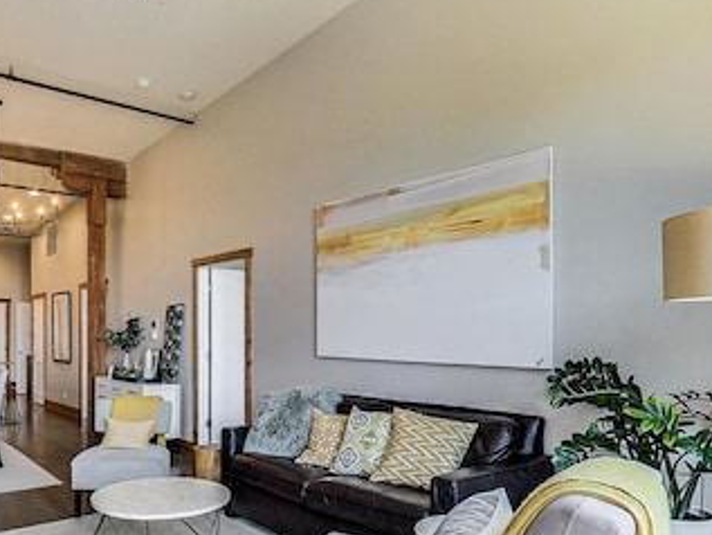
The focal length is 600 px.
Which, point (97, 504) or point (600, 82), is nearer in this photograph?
point (97, 504)

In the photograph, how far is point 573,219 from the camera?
139 inches

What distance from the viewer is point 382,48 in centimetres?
464

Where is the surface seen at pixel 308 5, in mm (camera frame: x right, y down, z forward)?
(-409, -1932, 4806)

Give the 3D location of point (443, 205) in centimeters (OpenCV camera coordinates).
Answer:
(51, -37, 410)

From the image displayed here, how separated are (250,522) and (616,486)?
3233 mm

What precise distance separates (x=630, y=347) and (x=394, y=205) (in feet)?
5.79

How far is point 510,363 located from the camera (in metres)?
3.67

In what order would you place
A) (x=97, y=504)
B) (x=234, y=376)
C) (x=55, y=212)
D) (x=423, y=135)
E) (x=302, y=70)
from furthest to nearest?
1. (x=55, y=212)
2. (x=234, y=376)
3. (x=302, y=70)
4. (x=423, y=135)
5. (x=97, y=504)

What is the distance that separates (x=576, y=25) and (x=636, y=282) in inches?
55.1

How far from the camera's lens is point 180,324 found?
252 inches

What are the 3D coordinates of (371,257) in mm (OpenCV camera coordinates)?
(73, -50, 4486)

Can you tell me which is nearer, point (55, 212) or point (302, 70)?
point (302, 70)

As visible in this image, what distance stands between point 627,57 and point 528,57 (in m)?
0.55

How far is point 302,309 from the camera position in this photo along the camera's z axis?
5033mm

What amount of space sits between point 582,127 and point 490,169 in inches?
20.8

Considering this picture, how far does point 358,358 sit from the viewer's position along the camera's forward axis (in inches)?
178

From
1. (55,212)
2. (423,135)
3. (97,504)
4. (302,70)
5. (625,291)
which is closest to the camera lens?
(97,504)

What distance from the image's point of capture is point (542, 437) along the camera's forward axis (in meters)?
3.50

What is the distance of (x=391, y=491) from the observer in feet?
10.5

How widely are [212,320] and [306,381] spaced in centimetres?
180

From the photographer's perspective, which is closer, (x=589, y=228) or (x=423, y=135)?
(x=589, y=228)

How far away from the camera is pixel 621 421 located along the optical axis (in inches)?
107
